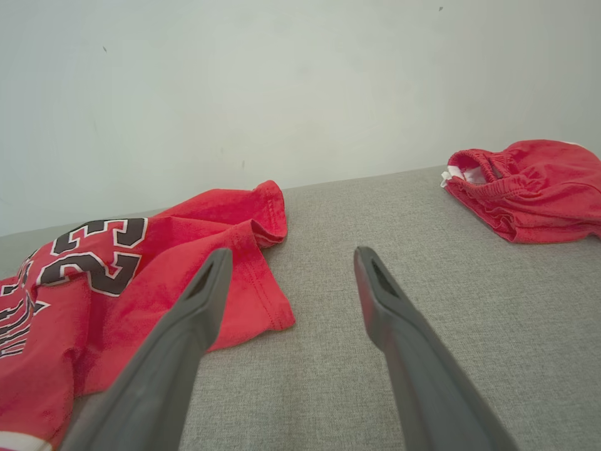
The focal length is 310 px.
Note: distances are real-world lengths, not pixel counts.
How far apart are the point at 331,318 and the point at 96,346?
18.2cm

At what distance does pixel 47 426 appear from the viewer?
175 mm

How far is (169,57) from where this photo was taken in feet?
1.828

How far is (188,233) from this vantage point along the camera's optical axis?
0.300 metres

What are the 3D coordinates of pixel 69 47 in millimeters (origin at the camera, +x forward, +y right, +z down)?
(554, -411, -317)

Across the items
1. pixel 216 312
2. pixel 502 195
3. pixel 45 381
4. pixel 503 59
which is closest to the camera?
pixel 216 312

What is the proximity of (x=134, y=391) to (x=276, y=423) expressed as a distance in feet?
0.435

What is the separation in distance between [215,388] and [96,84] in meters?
0.628

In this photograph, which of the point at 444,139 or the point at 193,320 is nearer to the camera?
the point at 193,320

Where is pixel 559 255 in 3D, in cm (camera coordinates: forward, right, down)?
(23.8, 20.8, 2.4)

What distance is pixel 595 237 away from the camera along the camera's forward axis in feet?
0.825

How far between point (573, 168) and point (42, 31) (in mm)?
805

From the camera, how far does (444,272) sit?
24.0cm

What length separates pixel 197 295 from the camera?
8.7 centimetres

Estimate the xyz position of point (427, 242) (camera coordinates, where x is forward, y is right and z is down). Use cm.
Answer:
(27.6, 11.5, 1.6)

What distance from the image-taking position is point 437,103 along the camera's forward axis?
1.897 feet

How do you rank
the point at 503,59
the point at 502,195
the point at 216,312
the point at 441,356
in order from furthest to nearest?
the point at 503,59 > the point at 502,195 > the point at 216,312 > the point at 441,356

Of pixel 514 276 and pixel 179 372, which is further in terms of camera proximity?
pixel 514 276

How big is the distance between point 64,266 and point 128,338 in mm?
98

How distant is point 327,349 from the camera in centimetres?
19.7

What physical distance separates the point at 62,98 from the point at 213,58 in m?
0.308

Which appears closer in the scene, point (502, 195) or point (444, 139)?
point (502, 195)

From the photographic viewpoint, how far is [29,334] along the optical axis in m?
0.222
